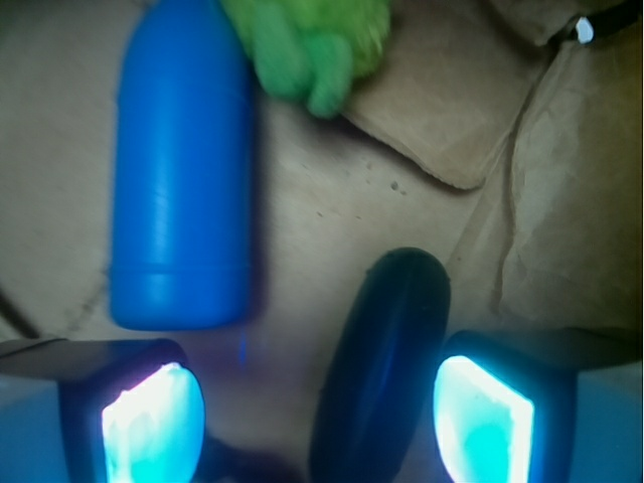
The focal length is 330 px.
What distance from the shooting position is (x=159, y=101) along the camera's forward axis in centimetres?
7.3

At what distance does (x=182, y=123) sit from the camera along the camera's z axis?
0.241ft

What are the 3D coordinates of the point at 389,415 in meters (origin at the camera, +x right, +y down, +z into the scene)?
(0.021, 0.042, 0.080)

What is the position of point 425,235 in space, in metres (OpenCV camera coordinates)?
(0.037, -0.003, 0.104)

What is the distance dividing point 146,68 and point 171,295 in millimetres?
52

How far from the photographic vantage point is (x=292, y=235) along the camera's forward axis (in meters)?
0.102

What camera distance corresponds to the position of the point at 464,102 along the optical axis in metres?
0.101

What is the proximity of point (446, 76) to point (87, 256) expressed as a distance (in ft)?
0.403

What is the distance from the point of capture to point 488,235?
10.3 cm

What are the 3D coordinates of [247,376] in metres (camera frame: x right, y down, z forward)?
(-0.018, 0.039, 0.098)

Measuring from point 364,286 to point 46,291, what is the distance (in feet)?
0.308

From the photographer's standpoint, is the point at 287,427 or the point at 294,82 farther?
the point at 287,427

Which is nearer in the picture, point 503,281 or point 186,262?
point 186,262

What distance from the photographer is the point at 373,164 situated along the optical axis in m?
0.105

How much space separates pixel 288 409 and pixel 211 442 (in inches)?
0.97

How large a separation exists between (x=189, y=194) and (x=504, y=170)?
9.4 cm

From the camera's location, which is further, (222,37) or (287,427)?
(287,427)

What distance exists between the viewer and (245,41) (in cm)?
7.8

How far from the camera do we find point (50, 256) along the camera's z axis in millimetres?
95

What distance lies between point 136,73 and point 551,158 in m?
0.118

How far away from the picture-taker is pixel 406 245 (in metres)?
0.103
